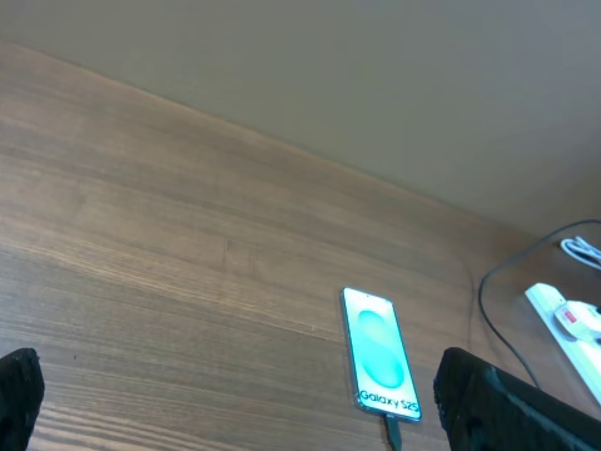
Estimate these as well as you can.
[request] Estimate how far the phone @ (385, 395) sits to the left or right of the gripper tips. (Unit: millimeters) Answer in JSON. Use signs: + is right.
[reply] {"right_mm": 137}
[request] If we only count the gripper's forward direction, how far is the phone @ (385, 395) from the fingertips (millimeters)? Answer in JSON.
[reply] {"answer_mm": 207}
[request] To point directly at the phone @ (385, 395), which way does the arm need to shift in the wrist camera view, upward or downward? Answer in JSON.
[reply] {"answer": "down"}
